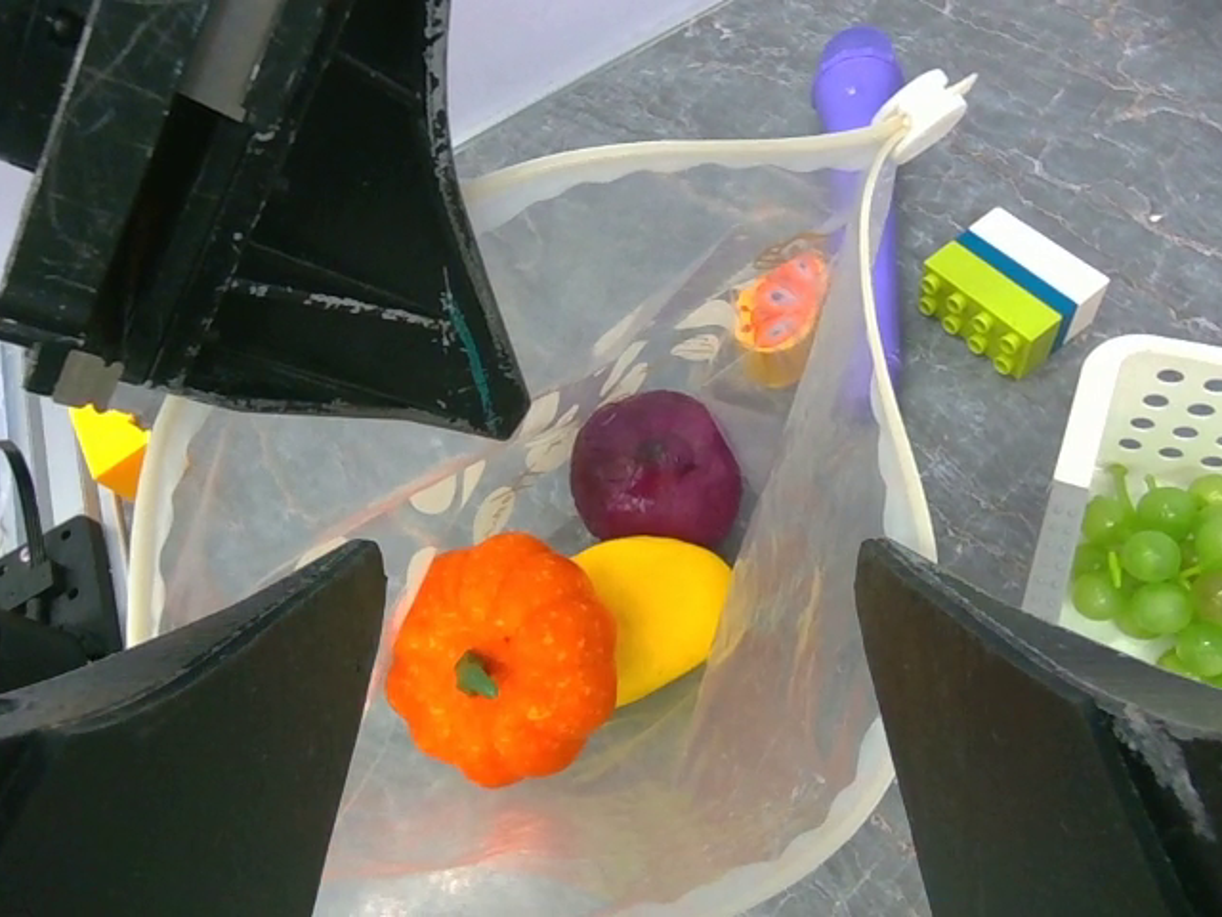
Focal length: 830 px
Question: What should the robot do to move the yellow fruit at (657,577) to where the orange pumpkin at (499,679) is? Give the distances along the camera's left/right, up/down and forward/back. I need it in millimeters. Count right and down and forward as positive. Return JSON.
Answer: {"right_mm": -52, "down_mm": 25, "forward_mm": -51}

Question: Is the measured width of the orange pumpkin below 31 millimetres? Return JSON.
Answer: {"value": false}

